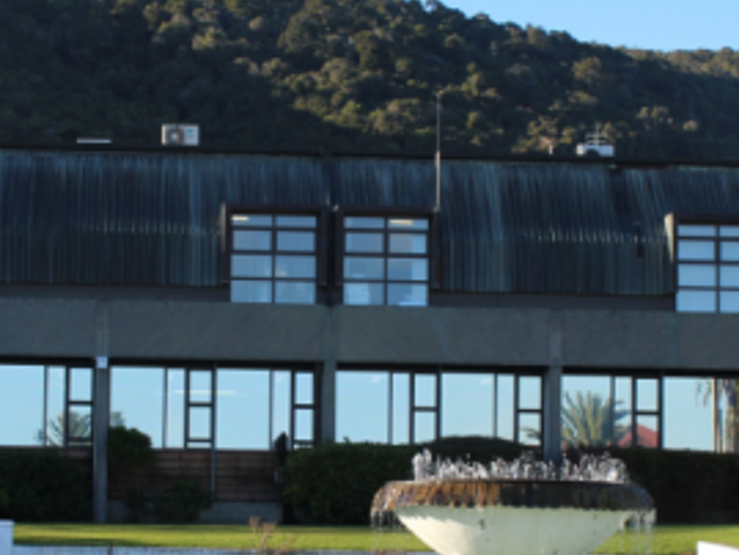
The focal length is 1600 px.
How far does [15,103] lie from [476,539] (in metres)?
64.9

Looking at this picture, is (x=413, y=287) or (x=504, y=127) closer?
(x=413, y=287)

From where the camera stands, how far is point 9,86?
7920 cm

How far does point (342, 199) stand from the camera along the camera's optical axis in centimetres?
3614

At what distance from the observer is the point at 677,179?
3773 cm

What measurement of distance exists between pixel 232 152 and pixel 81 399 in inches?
264

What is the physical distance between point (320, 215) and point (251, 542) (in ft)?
38.0

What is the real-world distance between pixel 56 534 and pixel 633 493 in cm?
1358

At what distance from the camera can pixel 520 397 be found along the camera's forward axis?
35.5 metres

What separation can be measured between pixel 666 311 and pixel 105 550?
15.7m

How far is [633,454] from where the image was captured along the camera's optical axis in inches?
1311

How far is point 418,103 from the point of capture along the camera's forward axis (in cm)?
7707

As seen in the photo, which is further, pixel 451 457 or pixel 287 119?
pixel 287 119

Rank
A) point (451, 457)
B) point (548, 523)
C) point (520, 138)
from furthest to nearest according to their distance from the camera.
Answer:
point (520, 138) → point (451, 457) → point (548, 523)

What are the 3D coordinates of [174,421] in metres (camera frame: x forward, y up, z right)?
(34.47, -3.12, -4.23)

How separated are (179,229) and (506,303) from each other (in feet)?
24.3

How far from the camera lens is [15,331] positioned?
33172mm

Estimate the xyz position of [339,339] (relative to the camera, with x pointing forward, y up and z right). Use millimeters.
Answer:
(33926, -1312, -646)

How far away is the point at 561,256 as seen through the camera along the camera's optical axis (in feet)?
118

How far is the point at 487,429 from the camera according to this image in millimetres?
35285

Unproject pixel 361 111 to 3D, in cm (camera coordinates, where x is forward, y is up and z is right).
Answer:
(7747, 797, -42)

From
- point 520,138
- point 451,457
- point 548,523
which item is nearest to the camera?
point 548,523
